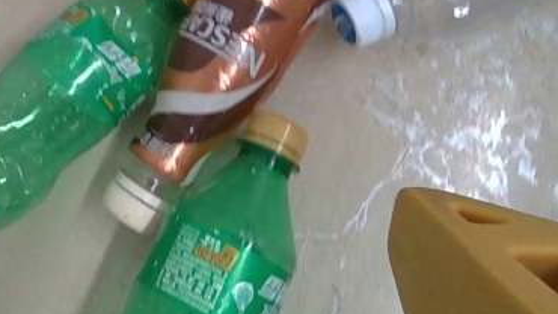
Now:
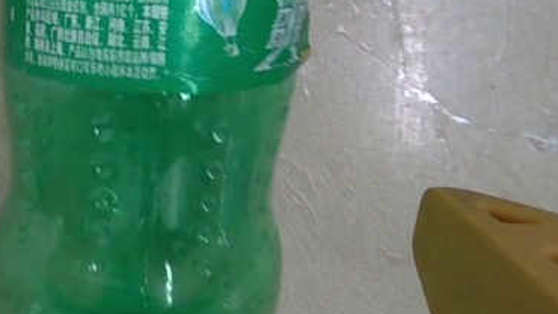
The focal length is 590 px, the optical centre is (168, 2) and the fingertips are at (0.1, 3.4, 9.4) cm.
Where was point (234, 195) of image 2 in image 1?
out of view
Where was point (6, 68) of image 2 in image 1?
[140, 286]
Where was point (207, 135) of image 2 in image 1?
out of view
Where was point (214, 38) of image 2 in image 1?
[235, 308]
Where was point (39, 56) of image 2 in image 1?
[163, 285]
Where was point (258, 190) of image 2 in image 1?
out of view
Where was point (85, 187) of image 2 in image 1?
out of view
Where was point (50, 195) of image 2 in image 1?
out of view
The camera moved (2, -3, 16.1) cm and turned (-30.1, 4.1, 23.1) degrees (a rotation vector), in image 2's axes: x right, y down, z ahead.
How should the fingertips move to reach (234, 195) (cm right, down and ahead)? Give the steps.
Match in image 1: out of view, so can't triangulate
Estimated depth ≈ 10.5 cm
Right of the camera = (x − centre x) × depth / focal length = (234 − 168) × 10.5 / 590 = 1.2 cm
Down from the camera = (y − centre y) × depth / focal length = (195 − 2) × 10.5 / 590 = 3.4 cm
From the fingertips = (right, down, depth) − fingertips = (1.2, 3.4, 10.5) − (0.1, 3.4, 9.4) = (1.1, 0.0, 1.1) cm
Between the fingers? maybe
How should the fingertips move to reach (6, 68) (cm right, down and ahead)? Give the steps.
Match in image 1: (140, 286)
Lens distortion: small
With the camera's turn undone = (140, 286) rotated by (30.1, -4.1, -23.1) degrees = (146, -38)
Parallax in x = 146 − 6 = 140 px
Pixels from centre = 146 − 168 = -22 px
Depth = (focal length × move right − pixels from centre × move ahead) / parallax = (590 × 2 − (-22) × 16.1) / 140 = (1180 − (-354.2)) / 140 = 1534.2 / 140 = 11.0 cm
Right of the camera = (x − centre x) × depth / focal length = (6 − 168) × 11.0 / 590 = -3.0 cm
Down from the camera = (y − centre y) × depth / focal length = (68 − 2) × 11.0 / 590 = 1.2 cm
From the fingertips = (right, down, depth) − fingertips = (-3.0, 1.2, 11.0) − (0.1, 3.4, 9.4) = (-3.1, -2.2, 1.6) cm
Between the fingers? no
